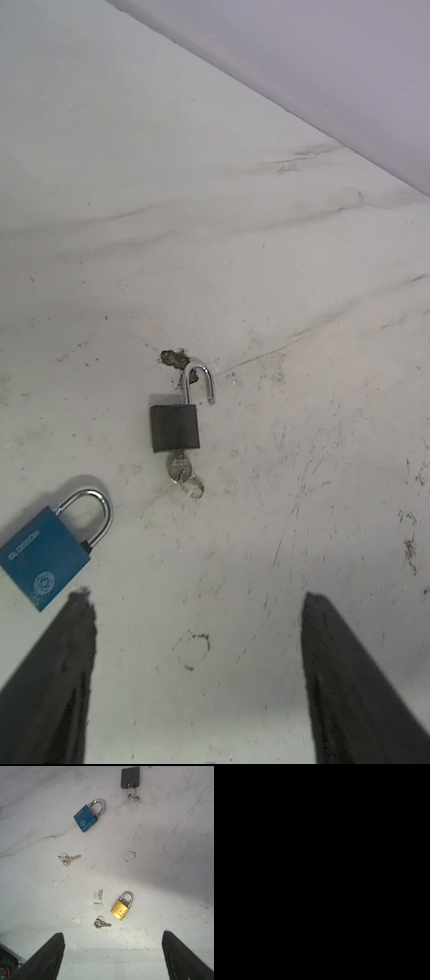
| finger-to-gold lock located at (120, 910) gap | 11 cm |
